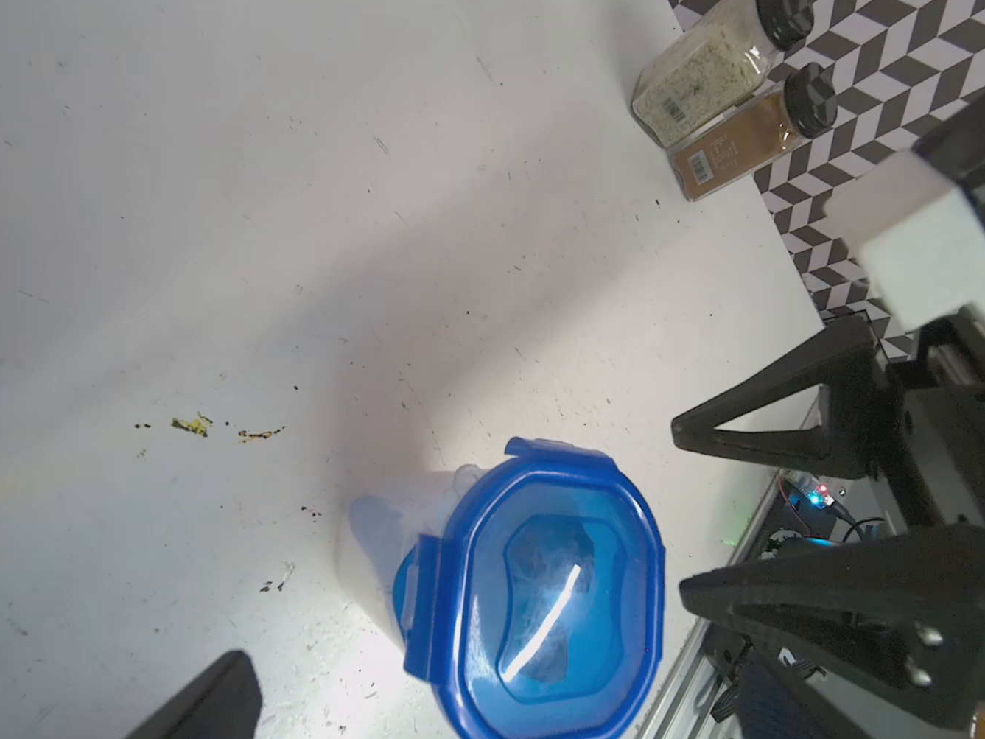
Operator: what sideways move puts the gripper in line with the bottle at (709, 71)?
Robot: 162 millimetres right, more or less.
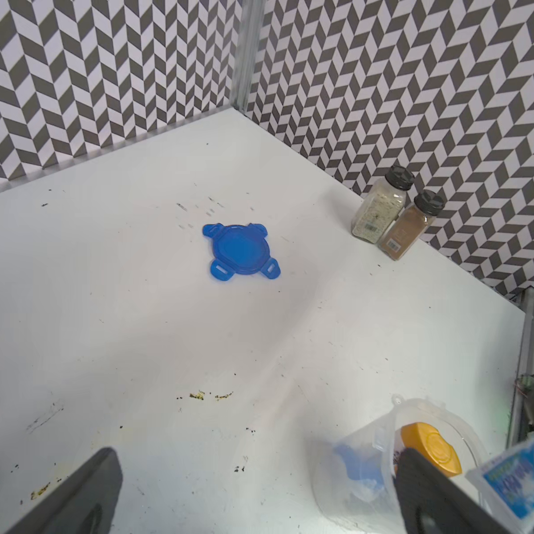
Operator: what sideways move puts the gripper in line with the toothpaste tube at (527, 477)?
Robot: 119 millimetres right, more or less.
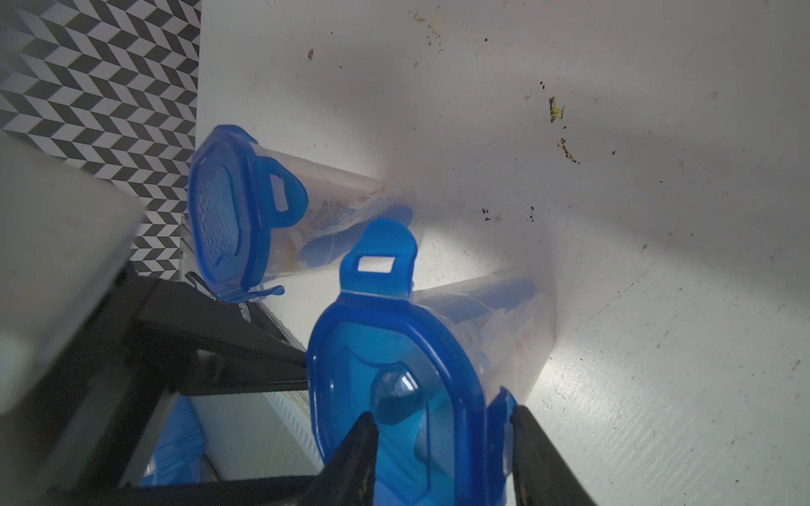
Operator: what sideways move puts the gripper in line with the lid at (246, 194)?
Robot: 91 millimetres left, more or less.
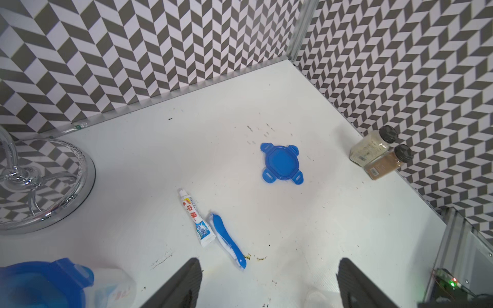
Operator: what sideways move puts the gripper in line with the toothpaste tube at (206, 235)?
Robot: 99 millimetres left, more or less.
